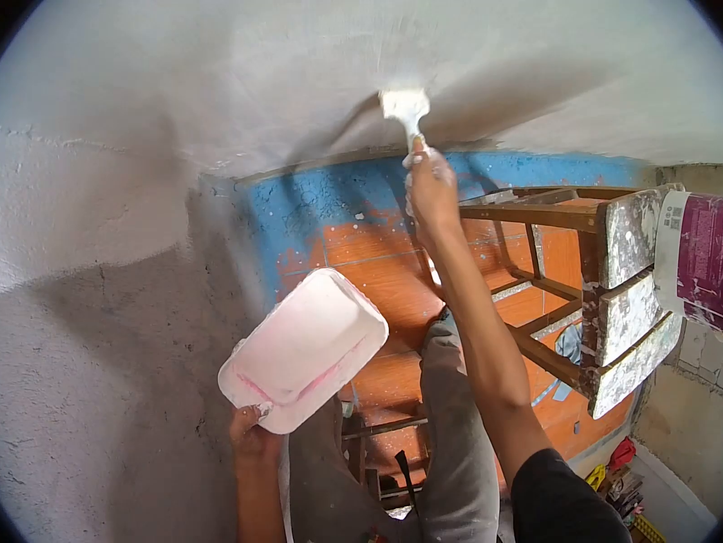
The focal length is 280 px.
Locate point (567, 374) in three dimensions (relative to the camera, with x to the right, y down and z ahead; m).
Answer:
(0.327, 0.159, 0.329)

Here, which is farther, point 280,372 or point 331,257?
point 331,257

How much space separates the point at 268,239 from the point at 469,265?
0.715 metres

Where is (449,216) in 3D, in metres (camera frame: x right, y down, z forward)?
(0.096, -0.061, 0.291)

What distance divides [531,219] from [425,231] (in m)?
0.196

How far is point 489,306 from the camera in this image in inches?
11.47

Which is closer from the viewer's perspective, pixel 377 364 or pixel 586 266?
pixel 586 266

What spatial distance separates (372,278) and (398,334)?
22.8 centimetres

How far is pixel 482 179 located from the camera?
0.882m

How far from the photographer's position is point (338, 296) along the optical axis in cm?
33.8

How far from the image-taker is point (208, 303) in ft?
1.692

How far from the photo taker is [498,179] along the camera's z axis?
2.888ft

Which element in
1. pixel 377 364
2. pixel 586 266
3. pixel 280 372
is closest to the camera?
pixel 586 266

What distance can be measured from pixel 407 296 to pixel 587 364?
26.49 inches

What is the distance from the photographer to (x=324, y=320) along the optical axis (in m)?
0.341

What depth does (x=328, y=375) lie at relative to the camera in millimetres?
326

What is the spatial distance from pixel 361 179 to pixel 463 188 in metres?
0.355

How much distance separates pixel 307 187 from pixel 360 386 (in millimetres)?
727

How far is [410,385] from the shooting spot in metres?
0.998

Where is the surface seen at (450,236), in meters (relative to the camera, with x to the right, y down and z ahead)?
(0.097, -0.038, 0.290)

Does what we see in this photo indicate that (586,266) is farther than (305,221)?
No

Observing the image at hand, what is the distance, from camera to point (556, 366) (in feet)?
1.191

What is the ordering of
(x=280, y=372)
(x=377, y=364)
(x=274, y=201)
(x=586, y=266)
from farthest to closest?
1. (x=377, y=364)
2. (x=274, y=201)
3. (x=280, y=372)
4. (x=586, y=266)
